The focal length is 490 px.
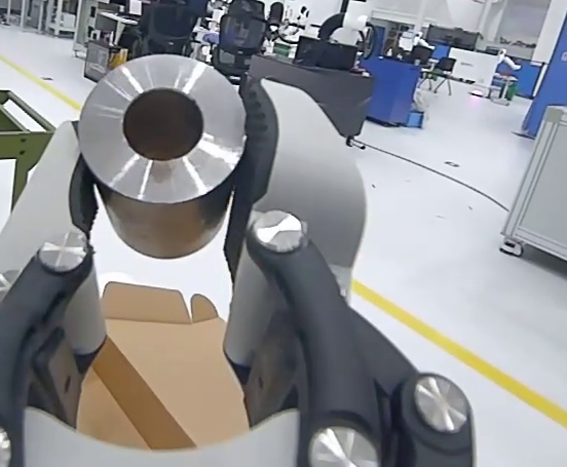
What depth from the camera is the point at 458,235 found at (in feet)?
9.975

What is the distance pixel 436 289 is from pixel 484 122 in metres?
4.798

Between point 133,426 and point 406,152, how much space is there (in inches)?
166.68

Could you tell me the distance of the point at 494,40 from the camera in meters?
7.737

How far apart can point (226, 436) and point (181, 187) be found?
0.523 meters

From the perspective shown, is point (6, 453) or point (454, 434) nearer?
point (6, 453)

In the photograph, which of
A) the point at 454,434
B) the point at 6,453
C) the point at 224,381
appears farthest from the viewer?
the point at 224,381

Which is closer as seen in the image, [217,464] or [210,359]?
[217,464]

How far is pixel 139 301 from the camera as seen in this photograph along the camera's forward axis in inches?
28.42

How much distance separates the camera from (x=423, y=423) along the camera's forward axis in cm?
7.9

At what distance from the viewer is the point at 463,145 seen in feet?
17.386

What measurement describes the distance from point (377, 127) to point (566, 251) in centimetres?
280.9

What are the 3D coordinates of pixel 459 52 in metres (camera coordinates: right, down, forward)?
(2.662, -2.703, 7.517)

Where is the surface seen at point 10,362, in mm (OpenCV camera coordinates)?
(-39, 19, 69)

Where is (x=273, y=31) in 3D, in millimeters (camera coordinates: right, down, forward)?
(-65, -1762, 4148)

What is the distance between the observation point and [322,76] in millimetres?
3815

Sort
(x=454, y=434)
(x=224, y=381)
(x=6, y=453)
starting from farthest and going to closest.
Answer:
(x=224, y=381), (x=454, y=434), (x=6, y=453)

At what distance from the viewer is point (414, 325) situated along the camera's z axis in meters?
2.086

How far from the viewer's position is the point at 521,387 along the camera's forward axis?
1.926 m

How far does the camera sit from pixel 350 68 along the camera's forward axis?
418.4cm

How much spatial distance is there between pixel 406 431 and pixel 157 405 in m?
0.551

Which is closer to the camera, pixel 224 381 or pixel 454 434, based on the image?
pixel 454 434

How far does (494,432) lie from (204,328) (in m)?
1.213
